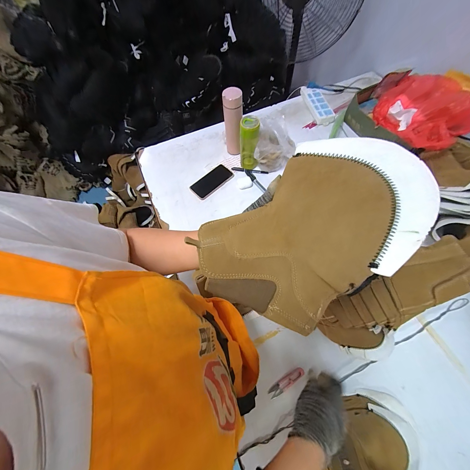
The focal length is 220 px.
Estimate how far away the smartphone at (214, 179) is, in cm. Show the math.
Edge pixels: (195, 194), (228, 168)
Physical size parallel to the image plane ≈ 15.9 cm
Apparent size = sqrt((228 - 195)^2 + (194 - 168)^2) = 42 px
Depth = focal length * physical size / apparent size = 220 * 15.9 / 42 = 83.3 cm
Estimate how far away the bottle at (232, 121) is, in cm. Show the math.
Edge pixels: (232, 86), (232, 155)
Physical size parallel to the image plane ≈ 24.8 cm
Apparent size = 155 - 86 = 69 px
Depth = focal length * physical size / apparent size = 220 * 24.8 / 69 = 79.1 cm
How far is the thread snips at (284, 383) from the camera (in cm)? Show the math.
Edge pixels: (269, 394), (302, 368)
Physical size parallel to the image plane ≈ 10.5 cm
Apparent size = sqrt((302 - 269)^2 + (394 - 368)^2) = 42 px
Depth = focal length * physical size / apparent size = 220 * 10.5 / 42 = 55.0 cm
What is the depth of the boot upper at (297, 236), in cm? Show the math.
Edge pixels: (232, 304), (414, 154)
Physical size parallel to the image plane ≈ 26.2 cm
Apparent size = sqrt((414 - 232)^2 + (304 - 154)^2) = 236 px
Depth = focal length * physical size / apparent size = 220 * 26.2 / 236 = 24.4 cm
